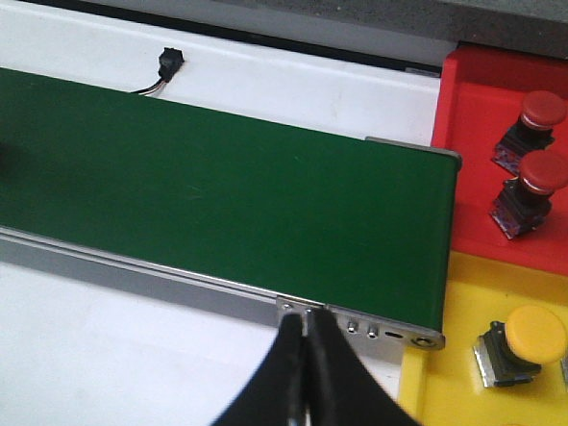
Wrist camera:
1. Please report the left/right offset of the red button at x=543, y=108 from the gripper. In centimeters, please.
Close to 19.3 centimeters to the right.
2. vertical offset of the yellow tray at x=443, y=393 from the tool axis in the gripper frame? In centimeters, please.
The TCP, moving up or down in the gripper frame to center on the yellow tray at x=443, y=393, needs to go 16.9 centimeters down.
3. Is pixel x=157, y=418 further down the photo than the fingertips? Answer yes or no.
Yes.
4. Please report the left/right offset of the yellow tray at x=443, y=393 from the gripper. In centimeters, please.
Close to 9.7 centimeters to the right.
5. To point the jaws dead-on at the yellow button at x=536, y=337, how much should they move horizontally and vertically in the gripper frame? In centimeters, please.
Move 13.8 centimeters to the right and 9.9 centimeters down.
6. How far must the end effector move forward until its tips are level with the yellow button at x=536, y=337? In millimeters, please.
Roughly 151 millimeters.
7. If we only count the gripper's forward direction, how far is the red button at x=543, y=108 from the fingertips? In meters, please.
Estimated 0.307 meters.
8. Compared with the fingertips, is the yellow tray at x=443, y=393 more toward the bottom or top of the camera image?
The yellow tray at x=443, y=393 is nearer the bottom of the camera image than the fingertips.
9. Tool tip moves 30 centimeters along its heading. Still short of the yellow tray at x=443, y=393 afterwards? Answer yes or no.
No
